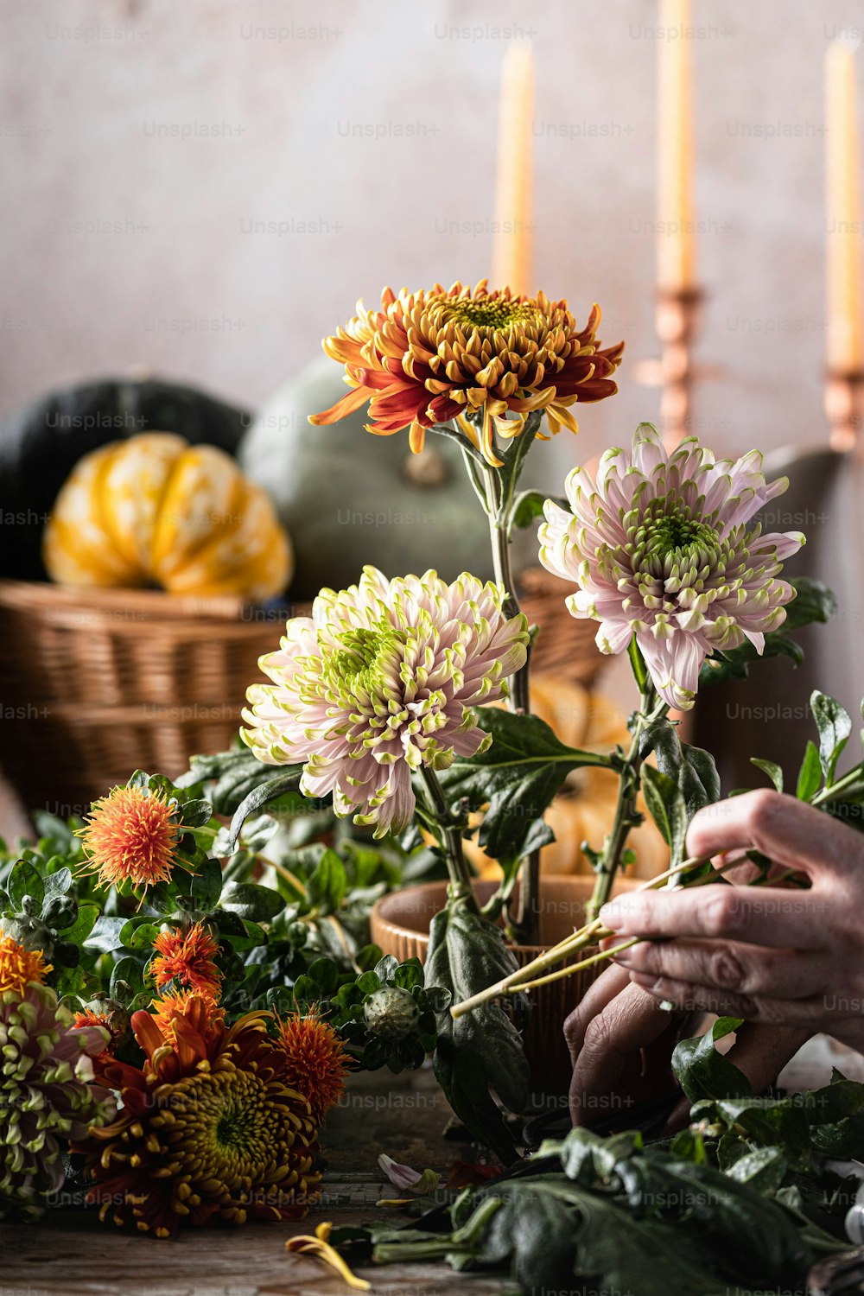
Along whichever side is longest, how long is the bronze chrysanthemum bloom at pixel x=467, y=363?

About 4.6 inches.

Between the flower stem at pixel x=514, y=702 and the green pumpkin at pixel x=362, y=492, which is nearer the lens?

The flower stem.

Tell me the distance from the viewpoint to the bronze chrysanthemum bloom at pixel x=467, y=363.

About 29.1 inches.

